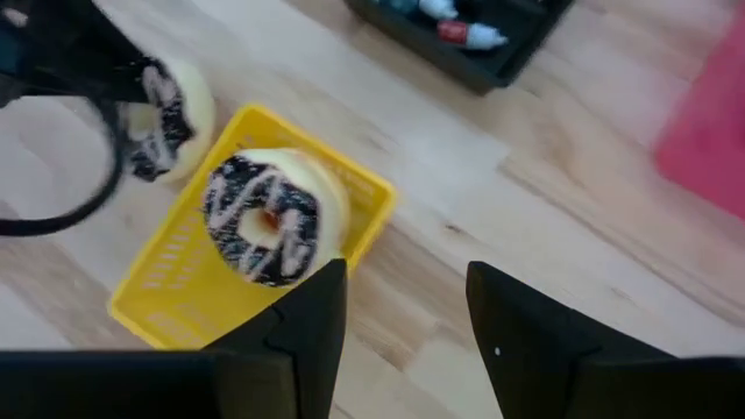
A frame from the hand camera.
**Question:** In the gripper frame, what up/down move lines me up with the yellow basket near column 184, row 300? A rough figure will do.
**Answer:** Down 10 cm.

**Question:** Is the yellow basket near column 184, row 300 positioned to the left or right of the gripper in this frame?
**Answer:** Left.

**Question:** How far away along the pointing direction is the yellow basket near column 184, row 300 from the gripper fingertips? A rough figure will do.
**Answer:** 13 cm.

